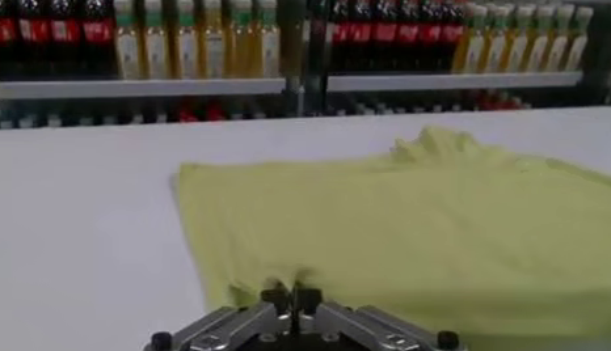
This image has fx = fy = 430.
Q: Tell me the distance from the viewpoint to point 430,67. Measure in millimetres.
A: 1317 mm.
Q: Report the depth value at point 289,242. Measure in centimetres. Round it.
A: 39 cm.
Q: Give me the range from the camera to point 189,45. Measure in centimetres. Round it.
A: 106 cm.
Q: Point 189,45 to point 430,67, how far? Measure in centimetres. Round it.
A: 70 cm.
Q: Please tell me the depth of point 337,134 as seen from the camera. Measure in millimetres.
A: 646 mm.
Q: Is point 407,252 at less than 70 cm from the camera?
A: Yes.
